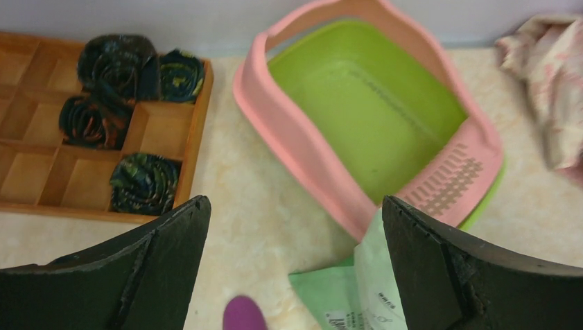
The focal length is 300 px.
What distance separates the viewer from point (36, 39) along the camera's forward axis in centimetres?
45.7

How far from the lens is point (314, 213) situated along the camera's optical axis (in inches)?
18.00

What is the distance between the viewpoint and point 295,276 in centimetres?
41.6

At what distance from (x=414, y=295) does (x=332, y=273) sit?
287 mm

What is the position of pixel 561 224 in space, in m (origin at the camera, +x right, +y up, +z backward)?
(0.453, -0.100, -0.492)

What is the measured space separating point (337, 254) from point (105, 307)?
400mm

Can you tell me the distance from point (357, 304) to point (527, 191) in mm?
382

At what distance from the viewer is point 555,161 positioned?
512mm

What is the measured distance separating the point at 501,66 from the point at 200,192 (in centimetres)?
62.2

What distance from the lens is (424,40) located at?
0.417 meters

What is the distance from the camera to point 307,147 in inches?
13.72

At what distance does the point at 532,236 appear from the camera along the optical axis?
47.9 centimetres

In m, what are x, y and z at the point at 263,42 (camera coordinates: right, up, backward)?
(-0.033, 0.147, -0.358)

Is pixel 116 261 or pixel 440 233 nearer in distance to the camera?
pixel 116 261

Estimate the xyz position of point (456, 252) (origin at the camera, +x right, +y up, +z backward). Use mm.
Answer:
(45, -24, -81)

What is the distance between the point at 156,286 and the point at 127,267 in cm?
1.9

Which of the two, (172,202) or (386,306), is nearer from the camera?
(386,306)

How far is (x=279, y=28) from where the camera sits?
39.0 centimetres

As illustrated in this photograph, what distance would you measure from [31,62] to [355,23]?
49.7 cm

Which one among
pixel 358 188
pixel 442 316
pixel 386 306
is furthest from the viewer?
pixel 358 188

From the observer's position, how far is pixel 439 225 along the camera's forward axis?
4.10 inches

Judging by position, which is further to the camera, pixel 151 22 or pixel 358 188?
pixel 151 22

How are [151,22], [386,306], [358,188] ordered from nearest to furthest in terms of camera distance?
[386,306] < [358,188] < [151,22]
